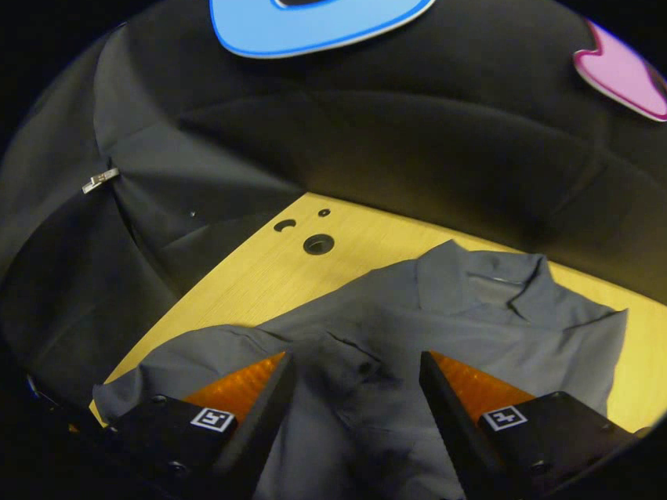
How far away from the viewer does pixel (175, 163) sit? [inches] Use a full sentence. The depth of pixel (175, 163) is 18.6 inches.
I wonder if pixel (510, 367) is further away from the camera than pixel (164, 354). No
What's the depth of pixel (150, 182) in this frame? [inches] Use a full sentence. Pixel (150, 182) has a depth from the camera of 18.4 inches.
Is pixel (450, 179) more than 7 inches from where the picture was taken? Yes
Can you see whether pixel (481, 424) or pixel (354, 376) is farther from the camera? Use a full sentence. Between pixel (354, 376) and pixel (481, 424), the one that lies farther from the camera is pixel (354, 376).
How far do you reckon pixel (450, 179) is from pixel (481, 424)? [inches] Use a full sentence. The distance from pixel (450, 179) to pixel (481, 424) is 12.6 inches.
